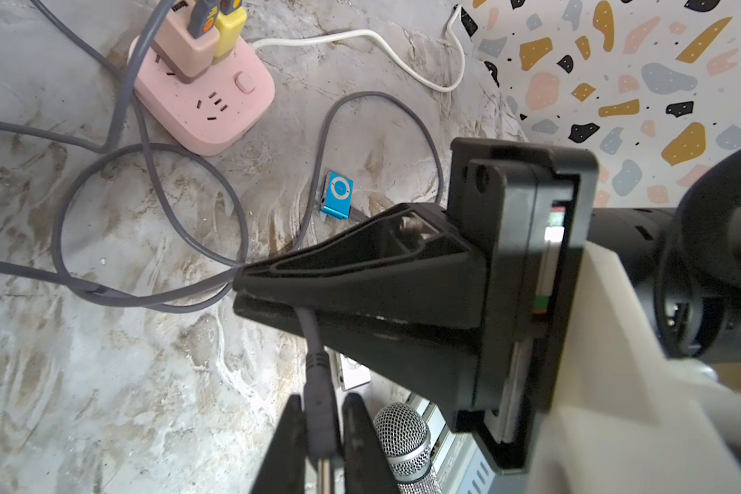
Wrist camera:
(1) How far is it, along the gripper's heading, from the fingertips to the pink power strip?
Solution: ~228 mm
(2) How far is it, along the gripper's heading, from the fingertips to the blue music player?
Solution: ~256 mm
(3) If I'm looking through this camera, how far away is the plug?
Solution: ~83 mm
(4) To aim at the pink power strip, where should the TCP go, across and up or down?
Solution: left by 84 mm; up by 25 mm
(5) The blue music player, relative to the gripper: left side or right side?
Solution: right
